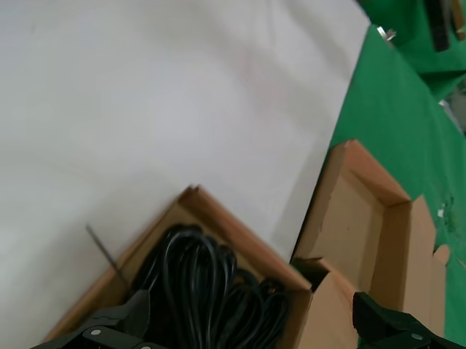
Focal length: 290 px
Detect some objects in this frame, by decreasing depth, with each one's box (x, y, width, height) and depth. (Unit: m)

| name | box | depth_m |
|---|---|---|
| cardboard box | [293, 140, 142, 186] | 0.510 |
| cardboard box | [45, 188, 267, 160] | 0.305 |
| black cable bundle | [133, 225, 156, 124] | 0.270 |

